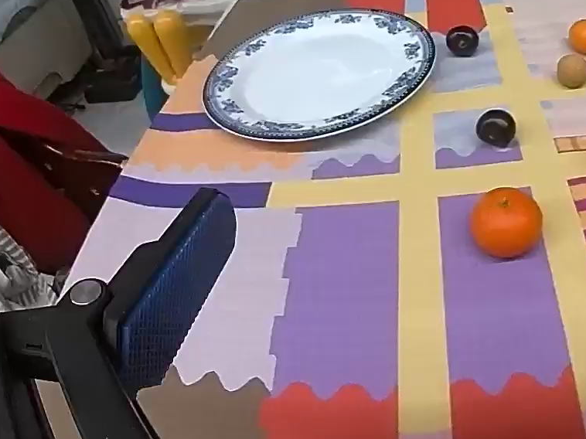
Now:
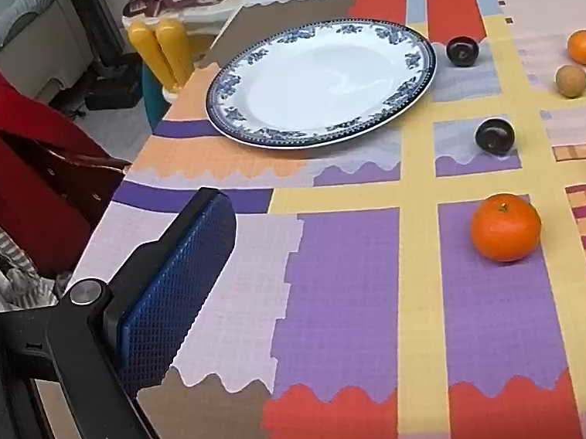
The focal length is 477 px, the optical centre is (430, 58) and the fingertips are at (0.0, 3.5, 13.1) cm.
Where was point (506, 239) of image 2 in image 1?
[506, 234]
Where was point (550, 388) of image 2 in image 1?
[552, 385]
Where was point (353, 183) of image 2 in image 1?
[352, 176]
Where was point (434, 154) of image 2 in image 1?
[434, 146]
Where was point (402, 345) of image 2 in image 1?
[402, 342]
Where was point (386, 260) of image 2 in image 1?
[385, 254]
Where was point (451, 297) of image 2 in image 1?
[452, 293]
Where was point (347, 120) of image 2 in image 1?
[346, 112]
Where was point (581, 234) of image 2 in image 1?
[584, 227]
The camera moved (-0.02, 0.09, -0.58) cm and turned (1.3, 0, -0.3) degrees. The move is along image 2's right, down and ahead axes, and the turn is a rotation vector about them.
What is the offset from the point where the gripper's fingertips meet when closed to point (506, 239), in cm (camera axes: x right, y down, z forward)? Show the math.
In image 1: (506, 234)
Lens distortion: too large to triangulate
Estimated depth: about 24.8 cm
Right of the camera: about 4.2 cm
Down from the camera: about 10.0 cm
From the fingertips = (right, down, depth) - fingertips = (4.2, 10.0, 24.8) - (0.0, 3.5, 13.1) = (4.2, 6.5, 11.7) cm
Would the fingertips close on that exact spot? no
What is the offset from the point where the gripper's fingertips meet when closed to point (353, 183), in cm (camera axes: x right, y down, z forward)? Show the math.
In image 1: (352, 176)
Lens distortion: small
Corrected for the turn = (352, 176) rotated by (-1.3, 0, 0.3) degrees = (351, 187)
Shift in y = 187 - 183 = 4 px, too small to triangulate
Estimated depth: about 33.1 cm
Right of the camera: about -5.5 cm
Down from the camera: about 9.0 cm
From the fingertips = (right, down, depth) - fingertips = (-5.5, 9.0, 33.1) - (0.0, 3.5, 13.1) = (-5.5, 5.5, 20.0) cm
Would the fingertips close on that exact spot? no
